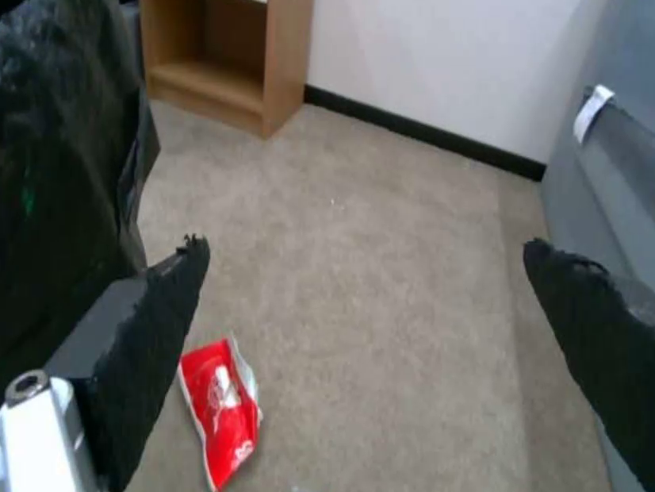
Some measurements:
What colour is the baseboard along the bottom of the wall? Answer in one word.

Black

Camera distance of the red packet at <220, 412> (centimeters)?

I'd say 48.0 cm.

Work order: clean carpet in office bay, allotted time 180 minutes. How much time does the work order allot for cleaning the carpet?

180 minutes

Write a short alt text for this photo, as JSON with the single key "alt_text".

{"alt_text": "View between two dark gripper fingers of a crumpled packet lying on a carpeted floor"}

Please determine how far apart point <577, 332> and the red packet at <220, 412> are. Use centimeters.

Straight line: 45.3 cm.

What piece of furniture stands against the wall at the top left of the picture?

It is a wooden shelf unit.

